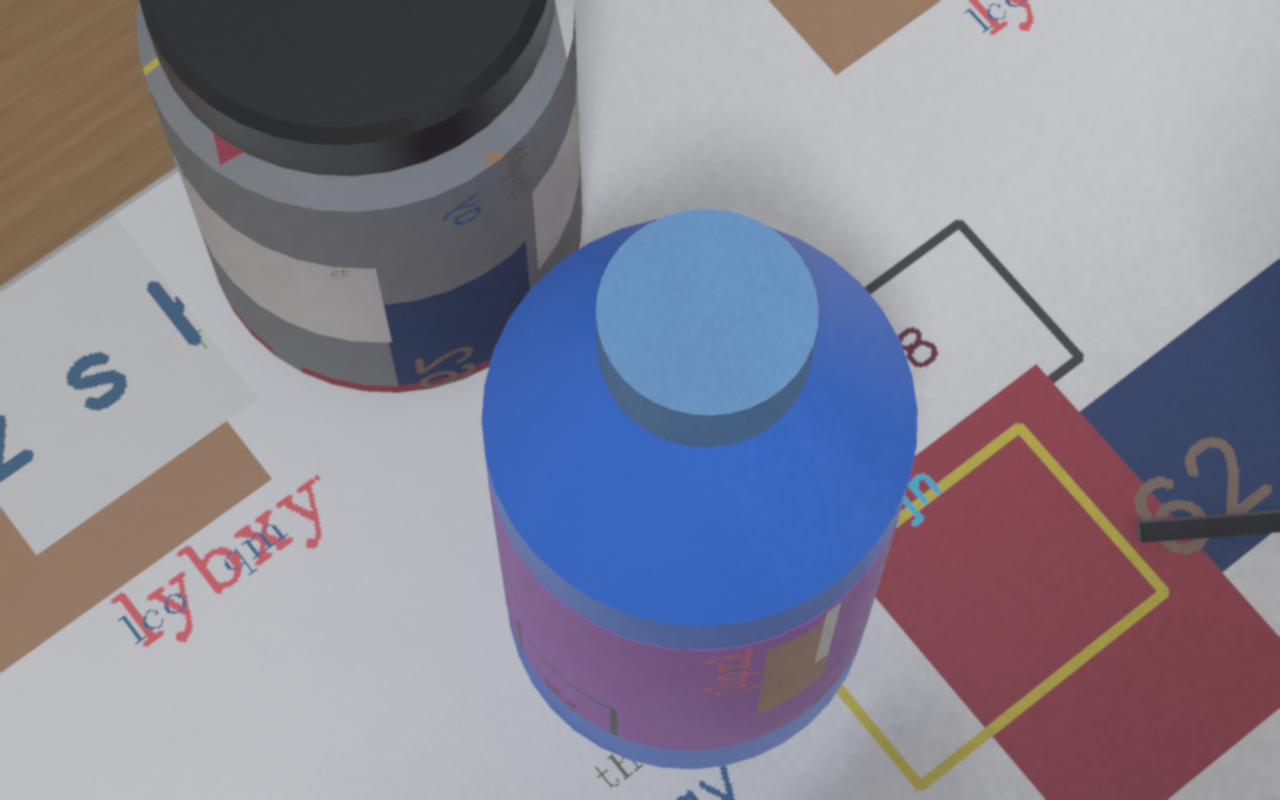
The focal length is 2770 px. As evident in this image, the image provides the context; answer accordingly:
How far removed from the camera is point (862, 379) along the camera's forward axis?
1.311 ft

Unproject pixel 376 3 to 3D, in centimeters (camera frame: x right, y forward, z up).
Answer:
(-4.0, 42.0, 6.0)

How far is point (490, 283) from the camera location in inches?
18.65

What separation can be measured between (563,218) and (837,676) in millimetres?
93

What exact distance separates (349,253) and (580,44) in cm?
10.8

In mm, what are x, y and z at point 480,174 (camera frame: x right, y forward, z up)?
(-25, 433, 35)

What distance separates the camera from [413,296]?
464 mm

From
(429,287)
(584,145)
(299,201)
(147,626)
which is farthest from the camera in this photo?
(584,145)

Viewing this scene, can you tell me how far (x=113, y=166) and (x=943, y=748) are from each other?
0.819 metres

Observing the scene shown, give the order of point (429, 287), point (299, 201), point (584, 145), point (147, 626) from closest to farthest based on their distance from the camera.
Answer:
point (299, 201) → point (429, 287) → point (147, 626) → point (584, 145)

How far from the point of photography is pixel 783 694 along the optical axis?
45.2 centimetres

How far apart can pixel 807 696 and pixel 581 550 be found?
0.268 feet

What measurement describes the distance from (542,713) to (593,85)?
0.124 m

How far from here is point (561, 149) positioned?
0.460 m

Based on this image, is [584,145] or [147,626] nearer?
[147,626]

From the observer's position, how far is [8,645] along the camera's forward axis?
0.495 m

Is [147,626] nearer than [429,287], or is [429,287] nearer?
[429,287]

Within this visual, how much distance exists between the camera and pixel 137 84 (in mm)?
1252

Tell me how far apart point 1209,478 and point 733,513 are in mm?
149

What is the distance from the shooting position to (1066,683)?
0.494 metres

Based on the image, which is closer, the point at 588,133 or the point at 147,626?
the point at 147,626

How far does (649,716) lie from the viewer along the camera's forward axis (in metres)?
0.454

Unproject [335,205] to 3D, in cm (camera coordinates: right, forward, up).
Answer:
(-4.7, 43.0, 3.0)
